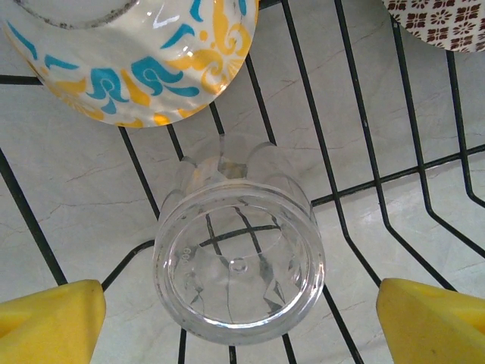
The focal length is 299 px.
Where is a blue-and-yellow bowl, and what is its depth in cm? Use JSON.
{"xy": [152, 53], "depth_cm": 10.8}
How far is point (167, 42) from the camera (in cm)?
10.7
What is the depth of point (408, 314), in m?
0.078
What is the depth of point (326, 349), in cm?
22.1
